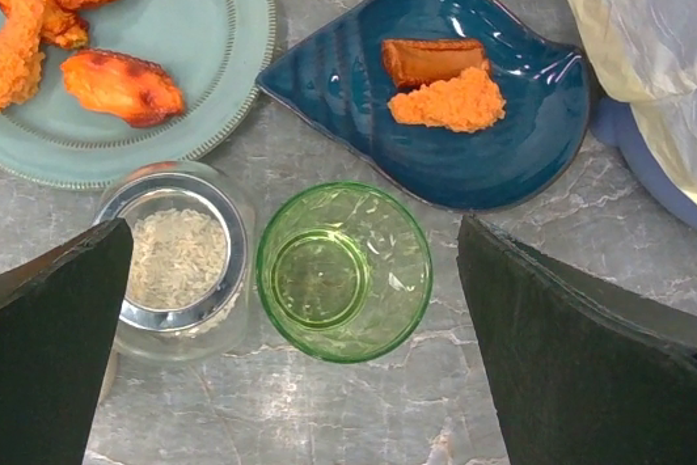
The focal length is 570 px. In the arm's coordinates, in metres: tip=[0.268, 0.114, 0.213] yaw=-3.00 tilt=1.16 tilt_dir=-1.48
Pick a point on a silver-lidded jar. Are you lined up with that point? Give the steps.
Silver-lidded jar: pixel (186, 324)
Spot straight below the gripper: (267, 271)
Offset right in the image: about -0.035 m
Offset up in the image: about -0.023 m
Image right, in the arm's axes = (cos(yaw), sin(yaw)) = (cos(-3.00), sin(-3.00)) = (-0.990, -0.141)
Image up, in the arm's axes = (-sin(yaw), cos(yaw)) = (0.141, -0.990)
Move = offset right * image right + offset up * image up = -0.035 * (-0.990, -0.141) + (-0.023) * (0.141, -0.990) = (0.031, 0.028) m
New position = tip + move = (0.268, 0.114) + (0.031, 0.028) = (0.299, 0.142) m
Distance to move = sqrt(0.031^2 + 0.028^2) = 0.042 m
Lined up (within 0.02 m)? 0.042 >= 0.02, so no
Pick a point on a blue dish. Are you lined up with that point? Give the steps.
Blue dish: pixel (478, 170)
Spot straight below the gripper: (267, 271)
Offset right in the image: about 0.138 m
Offset up in the image: about 0.070 m
Image right, in the arm's axes = (cos(yaw), sin(yaw)) = (cos(-3.00), sin(-3.00)) = (-0.990, -0.141)
Image up, in the arm's axes = (-sin(yaw), cos(yaw)) = (0.141, -0.990)
Move = offset right * image right + offset up * image up = 0.138 * (-0.990, -0.141) + 0.070 * (0.141, -0.990) = (-0.127, -0.089) m
New position = tip + move = (0.268, 0.114) + (-0.127, -0.089) = (0.141, 0.025) m
Distance to move = sqrt((-0.127)^2 + (-0.089)^2) = 0.155 m
Lined up (within 0.02 m)? 0.155 >= 0.02, so no
